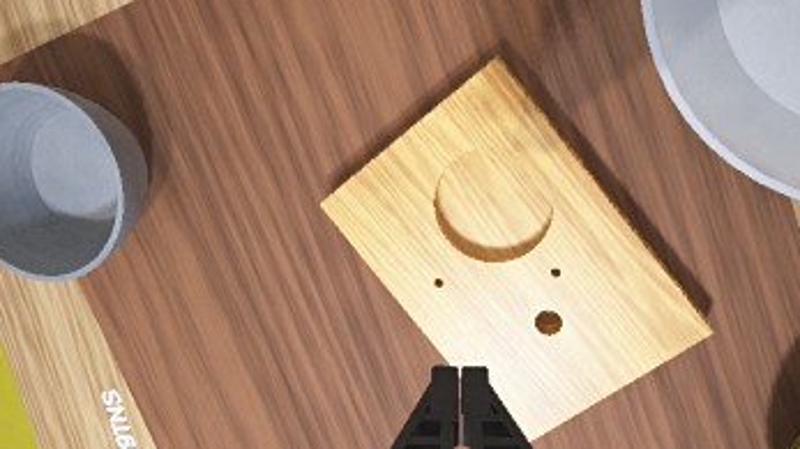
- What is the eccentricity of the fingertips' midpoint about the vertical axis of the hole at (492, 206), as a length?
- about 2.6 cm
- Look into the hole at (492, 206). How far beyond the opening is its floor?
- about 0.8 cm
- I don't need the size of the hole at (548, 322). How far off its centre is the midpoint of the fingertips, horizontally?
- about 3.2 cm
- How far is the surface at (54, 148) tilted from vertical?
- about 90 degrees
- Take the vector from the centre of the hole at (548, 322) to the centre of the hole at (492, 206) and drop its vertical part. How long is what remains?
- about 5.4 cm
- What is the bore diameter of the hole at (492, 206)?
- about 4.8 cm
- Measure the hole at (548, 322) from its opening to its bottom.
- about 1.1 cm
